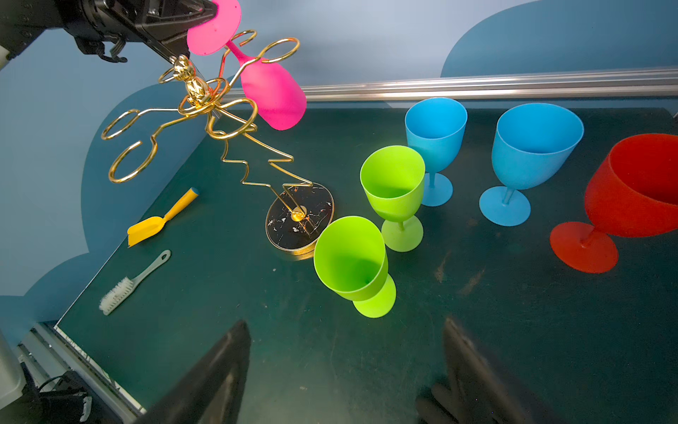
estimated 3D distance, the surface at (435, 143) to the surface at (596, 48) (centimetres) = 37.4
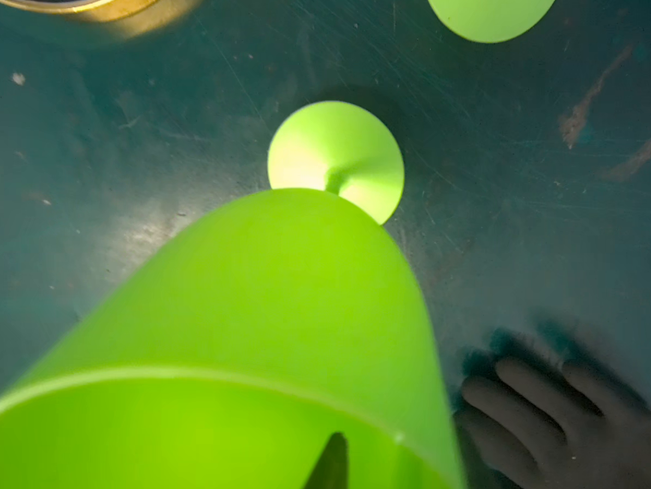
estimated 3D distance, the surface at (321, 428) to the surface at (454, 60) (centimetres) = 17.5
